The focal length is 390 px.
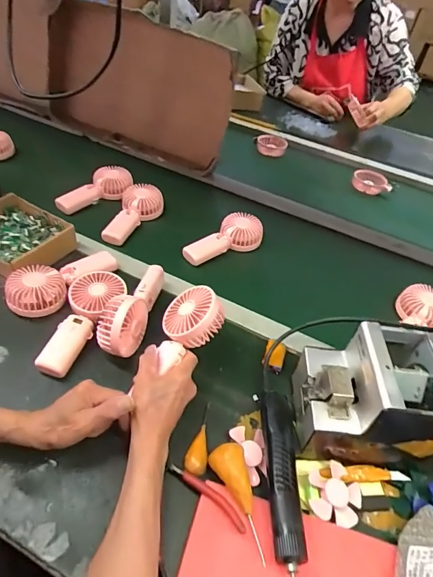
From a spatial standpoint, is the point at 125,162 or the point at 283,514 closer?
the point at 283,514

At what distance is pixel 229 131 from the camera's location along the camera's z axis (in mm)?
1191

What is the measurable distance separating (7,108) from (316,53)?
1045mm

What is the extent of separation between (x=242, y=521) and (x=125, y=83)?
1.217 metres

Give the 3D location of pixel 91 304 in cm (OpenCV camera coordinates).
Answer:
(-19.1, 2.5, 60.1)

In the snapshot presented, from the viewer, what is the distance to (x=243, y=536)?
1.382 feet

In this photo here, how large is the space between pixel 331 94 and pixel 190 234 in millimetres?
881

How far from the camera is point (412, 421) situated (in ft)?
1.415

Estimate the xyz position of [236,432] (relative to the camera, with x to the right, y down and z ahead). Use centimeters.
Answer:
(2.6, 18.8, 51.5)

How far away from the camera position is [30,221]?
73.0cm

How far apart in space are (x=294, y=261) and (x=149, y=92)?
0.709m

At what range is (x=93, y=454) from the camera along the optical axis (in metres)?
0.486

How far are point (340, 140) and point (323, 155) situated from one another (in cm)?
17.9

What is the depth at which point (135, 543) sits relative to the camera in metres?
0.393

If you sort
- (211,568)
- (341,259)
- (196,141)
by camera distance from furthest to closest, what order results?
(196,141)
(341,259)
(211,568)

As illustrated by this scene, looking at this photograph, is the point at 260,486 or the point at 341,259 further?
the point at 341,259

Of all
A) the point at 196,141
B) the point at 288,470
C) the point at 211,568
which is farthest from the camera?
the point at 196,141

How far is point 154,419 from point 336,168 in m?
0.885

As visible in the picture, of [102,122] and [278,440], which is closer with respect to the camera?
[278,440]

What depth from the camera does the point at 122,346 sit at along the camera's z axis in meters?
0.552

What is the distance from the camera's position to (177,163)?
0.971 metres

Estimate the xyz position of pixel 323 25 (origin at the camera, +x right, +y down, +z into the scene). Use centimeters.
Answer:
(37.1, -90.9, 136.3)

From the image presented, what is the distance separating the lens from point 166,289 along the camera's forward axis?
2.299ft
